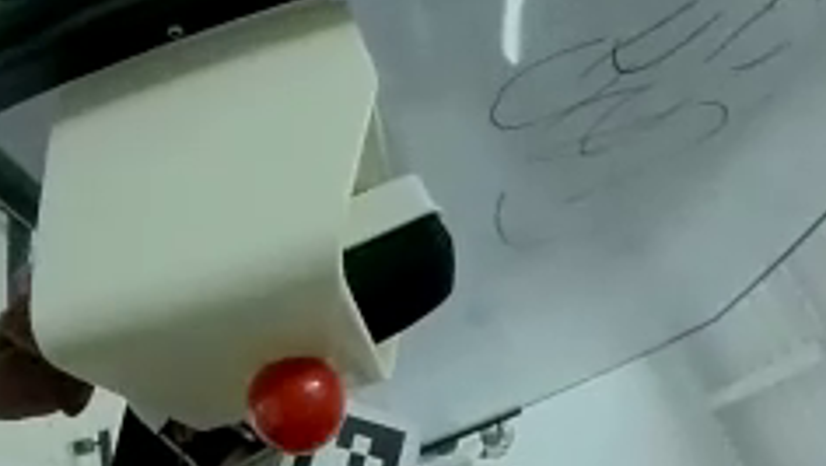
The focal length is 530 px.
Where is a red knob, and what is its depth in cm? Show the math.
Position in the image: (295, 404)
Edges: (250, 406), (344, 406)
Apparent span = 344 - 250 = 94 px
Physical span ≈ 2.9 cm
Distance = focal length * physical span / apparent span = 530 * 2.9 / 94 = 16.4 cm
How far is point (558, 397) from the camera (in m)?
3.282
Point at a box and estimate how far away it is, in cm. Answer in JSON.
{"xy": [190, 215], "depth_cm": 12.7}
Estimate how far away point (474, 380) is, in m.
0.775
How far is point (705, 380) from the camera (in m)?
3.263
